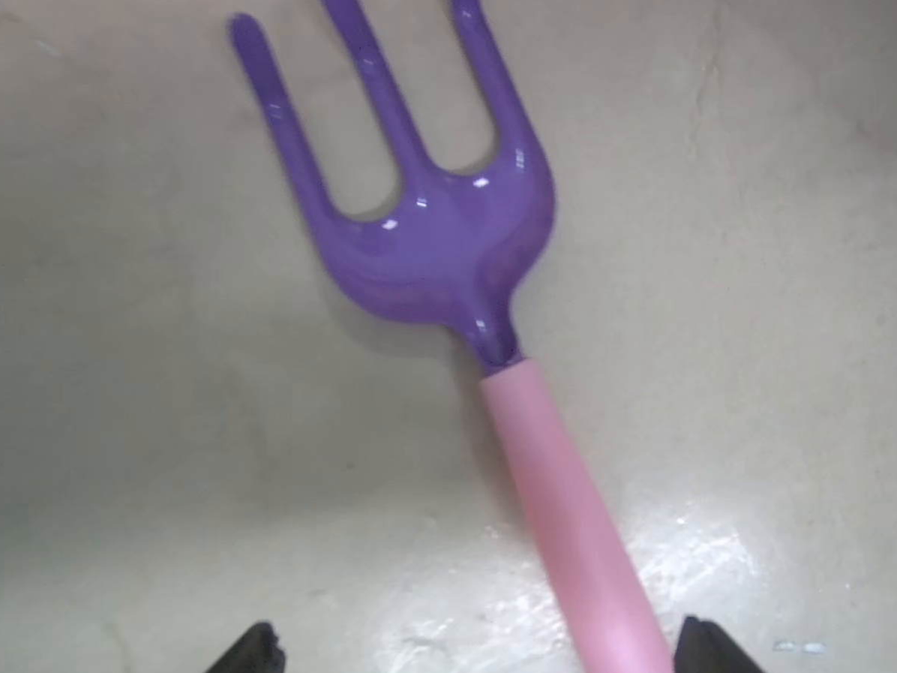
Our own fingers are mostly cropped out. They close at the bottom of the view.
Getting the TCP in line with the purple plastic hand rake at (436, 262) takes 15 mm to the left and 48 mm up.
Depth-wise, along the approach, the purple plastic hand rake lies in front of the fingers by 78 mm.
